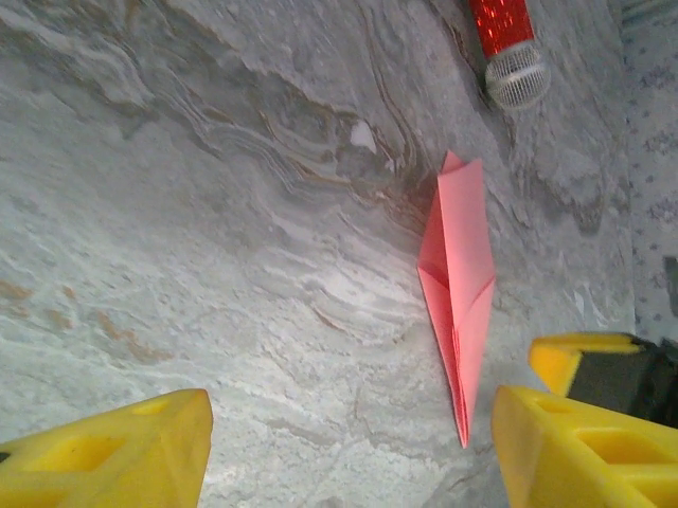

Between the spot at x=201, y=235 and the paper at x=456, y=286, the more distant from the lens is the paper at x=456, y=286.
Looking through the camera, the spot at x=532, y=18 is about forty-four centimetres away.
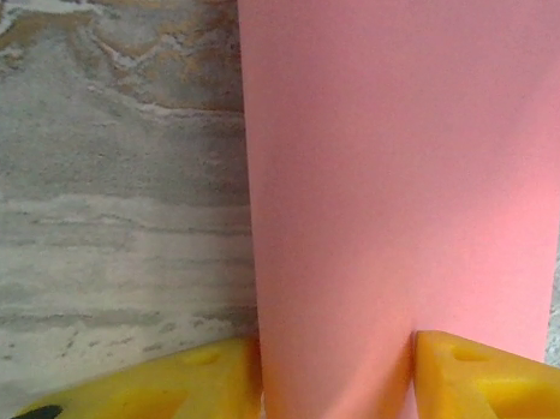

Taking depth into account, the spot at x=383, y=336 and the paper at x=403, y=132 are four centimetres apart.
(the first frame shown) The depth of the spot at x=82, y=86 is fifteen centimetres.
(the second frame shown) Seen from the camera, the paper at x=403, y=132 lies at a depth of nine centimetres.
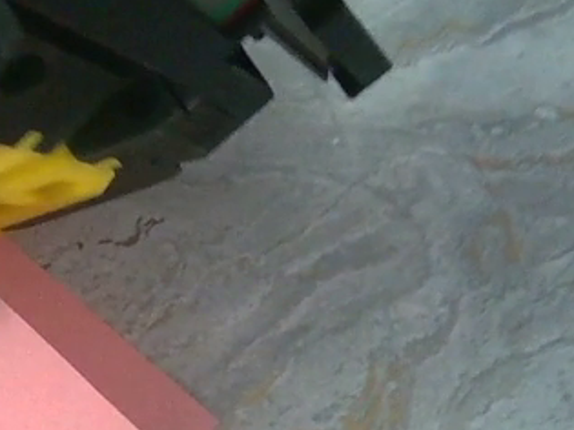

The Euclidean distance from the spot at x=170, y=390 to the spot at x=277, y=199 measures five centimetres.
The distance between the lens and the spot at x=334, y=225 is eighteen centimetres.
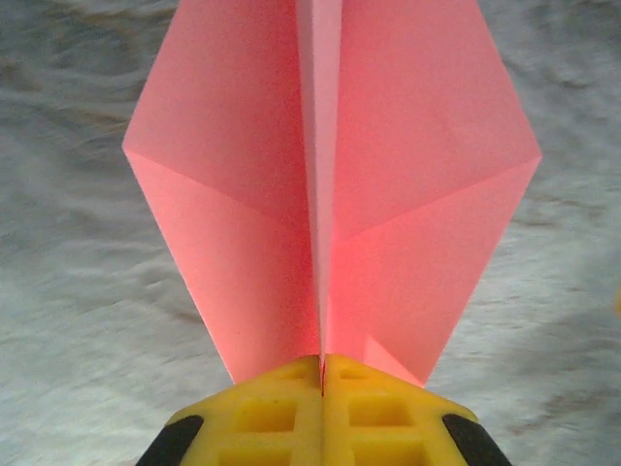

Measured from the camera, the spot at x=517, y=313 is twenty-one centimetres away.
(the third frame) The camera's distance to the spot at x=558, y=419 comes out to seventeen centimetres.
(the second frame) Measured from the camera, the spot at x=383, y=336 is ten centimetres away.
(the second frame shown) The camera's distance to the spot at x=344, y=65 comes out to eight centimetres.
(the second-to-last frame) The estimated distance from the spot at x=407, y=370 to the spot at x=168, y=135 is nine centimetres.
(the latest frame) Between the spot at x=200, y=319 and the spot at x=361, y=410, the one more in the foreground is the spot at x=361, y=410.
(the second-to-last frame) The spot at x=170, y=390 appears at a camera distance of sixteen centimetres.
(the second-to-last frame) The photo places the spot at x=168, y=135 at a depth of eleven centimetres.
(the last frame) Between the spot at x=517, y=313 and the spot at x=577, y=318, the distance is five centimetres.
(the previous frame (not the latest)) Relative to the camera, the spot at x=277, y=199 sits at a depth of eighteen centimetres.
